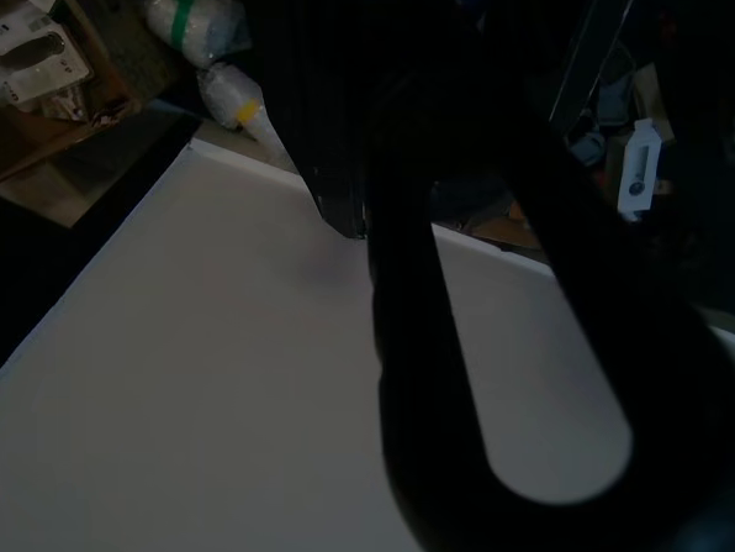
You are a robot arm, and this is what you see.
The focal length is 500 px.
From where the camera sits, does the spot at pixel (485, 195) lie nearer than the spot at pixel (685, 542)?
No.
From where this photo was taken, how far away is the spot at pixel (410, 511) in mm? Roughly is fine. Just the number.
64
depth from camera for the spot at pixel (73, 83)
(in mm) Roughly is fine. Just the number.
489
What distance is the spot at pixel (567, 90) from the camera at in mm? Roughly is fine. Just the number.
70
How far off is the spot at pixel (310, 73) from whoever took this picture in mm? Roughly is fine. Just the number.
62
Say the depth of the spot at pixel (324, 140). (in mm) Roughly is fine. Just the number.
70
